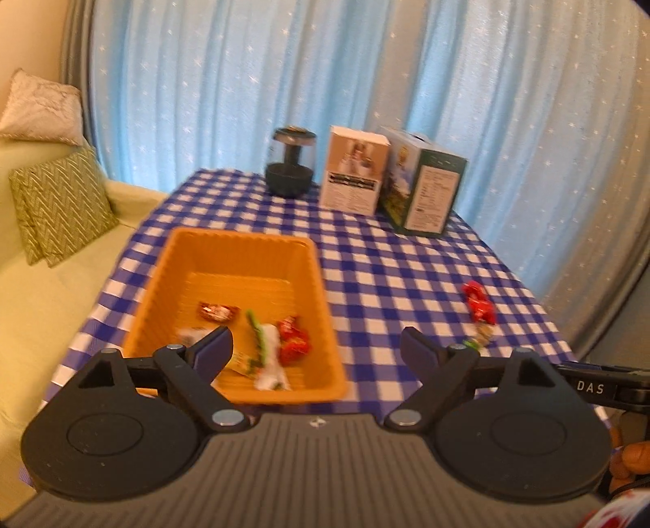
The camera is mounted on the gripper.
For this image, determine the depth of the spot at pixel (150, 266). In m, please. approximately 0.433 metres
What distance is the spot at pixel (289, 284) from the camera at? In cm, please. approximately 46.5 centimetres
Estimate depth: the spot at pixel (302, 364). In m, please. approximately 0.340 metres
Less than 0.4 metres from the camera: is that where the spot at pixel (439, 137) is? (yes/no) no
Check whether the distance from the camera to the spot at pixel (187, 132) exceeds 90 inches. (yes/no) no
